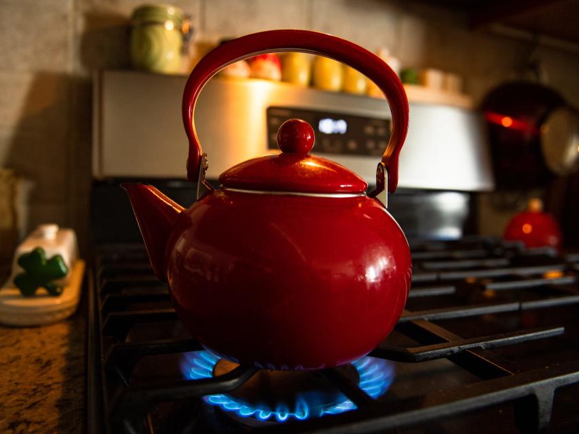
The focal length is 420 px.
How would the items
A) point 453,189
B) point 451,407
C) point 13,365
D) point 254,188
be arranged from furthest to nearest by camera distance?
point 453,189
point 13,365
point 254,188
point 451,407

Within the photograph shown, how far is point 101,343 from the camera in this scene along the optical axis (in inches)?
14.6

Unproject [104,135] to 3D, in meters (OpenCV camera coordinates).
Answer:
(-0.33, -0.15, 0.77)

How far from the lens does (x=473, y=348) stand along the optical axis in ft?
1.20

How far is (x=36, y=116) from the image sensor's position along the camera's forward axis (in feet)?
2.73

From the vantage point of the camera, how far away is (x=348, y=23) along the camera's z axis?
3.47ft

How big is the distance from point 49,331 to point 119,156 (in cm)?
37

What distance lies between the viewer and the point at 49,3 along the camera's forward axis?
0.82m

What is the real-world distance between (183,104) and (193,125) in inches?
0.9

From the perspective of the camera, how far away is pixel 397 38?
1123 millimetres

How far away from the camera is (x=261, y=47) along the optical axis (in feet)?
1.17

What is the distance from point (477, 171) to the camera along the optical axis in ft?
3.48

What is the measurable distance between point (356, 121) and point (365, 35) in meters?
0.31

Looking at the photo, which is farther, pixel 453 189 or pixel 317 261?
pixel 453 189

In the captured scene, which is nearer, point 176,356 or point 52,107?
point 176,356

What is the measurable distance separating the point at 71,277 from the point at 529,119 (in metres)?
1.12

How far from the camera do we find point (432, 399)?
274 mm

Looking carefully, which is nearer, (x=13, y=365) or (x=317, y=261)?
(x=317, y=261)

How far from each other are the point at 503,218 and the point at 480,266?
0.69 metres

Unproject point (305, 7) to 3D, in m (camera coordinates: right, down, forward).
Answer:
(0.04, -0.50, 1.01)

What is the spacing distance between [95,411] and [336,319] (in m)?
0.17

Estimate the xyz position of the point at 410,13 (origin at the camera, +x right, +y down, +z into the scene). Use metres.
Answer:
(0.32, -0.55, 1.13)

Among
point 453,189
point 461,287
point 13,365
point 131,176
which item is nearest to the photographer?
point 13,365
